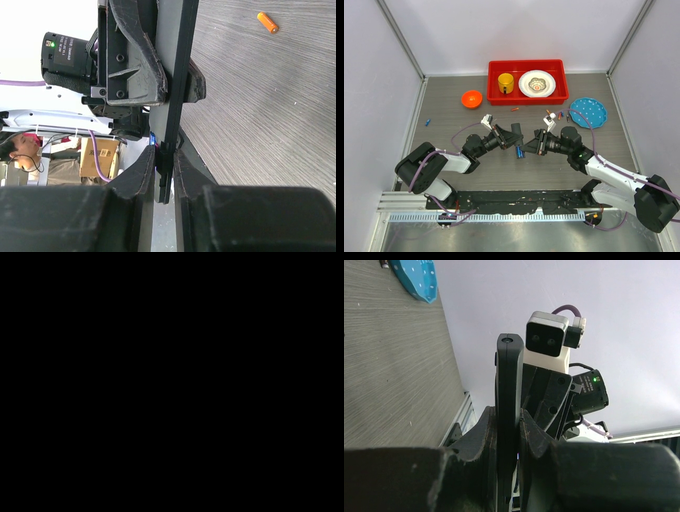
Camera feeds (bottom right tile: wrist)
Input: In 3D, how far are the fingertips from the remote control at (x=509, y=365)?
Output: Around 6.2 centimetres
